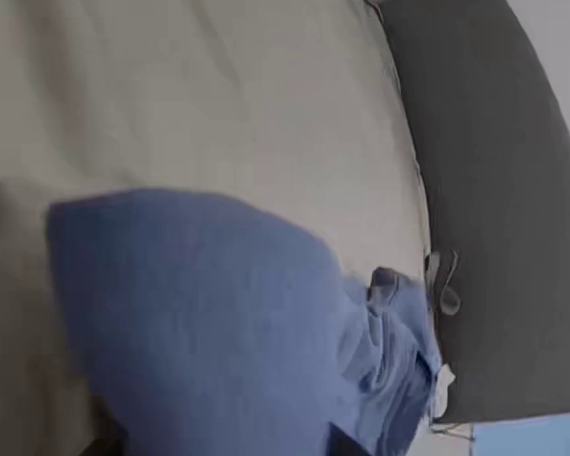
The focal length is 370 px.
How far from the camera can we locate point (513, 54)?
3.355 ft

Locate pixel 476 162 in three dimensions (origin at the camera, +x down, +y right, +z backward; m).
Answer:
(-0.192, 0.574, -1.021)

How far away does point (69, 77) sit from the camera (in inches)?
4.15

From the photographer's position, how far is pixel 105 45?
121mm

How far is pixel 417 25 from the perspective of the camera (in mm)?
1227

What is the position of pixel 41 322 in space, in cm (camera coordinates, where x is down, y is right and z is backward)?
(2.7, -6.7, -8.7)

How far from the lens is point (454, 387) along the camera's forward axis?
2.925 ft

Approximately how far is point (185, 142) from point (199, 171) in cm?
1.5

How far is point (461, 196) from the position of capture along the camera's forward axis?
1.02 metres

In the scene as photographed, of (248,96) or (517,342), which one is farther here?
(517,342)

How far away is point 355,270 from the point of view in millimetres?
369

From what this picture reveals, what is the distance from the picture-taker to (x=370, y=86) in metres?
0.62

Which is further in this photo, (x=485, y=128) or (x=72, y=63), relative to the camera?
(x=485, y=128)

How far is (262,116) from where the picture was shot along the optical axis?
0.23m

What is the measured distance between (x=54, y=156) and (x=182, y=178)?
6.2 cm

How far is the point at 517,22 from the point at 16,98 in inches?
57.98

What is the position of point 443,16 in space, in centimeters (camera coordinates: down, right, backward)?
(-77.3, 61.1, -118.0)

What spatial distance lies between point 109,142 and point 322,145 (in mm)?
232

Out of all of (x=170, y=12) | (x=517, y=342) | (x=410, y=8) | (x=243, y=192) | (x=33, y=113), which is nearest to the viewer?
(x=33, y=113)

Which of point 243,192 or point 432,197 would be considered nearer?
point 243,192

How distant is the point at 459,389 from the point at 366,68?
2.688 ft

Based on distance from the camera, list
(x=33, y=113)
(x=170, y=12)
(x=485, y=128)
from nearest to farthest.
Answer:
(x=33, y=113) → (x=170, y=12) → (x=485, y=128)

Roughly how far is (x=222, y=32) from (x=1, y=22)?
0.461 ft
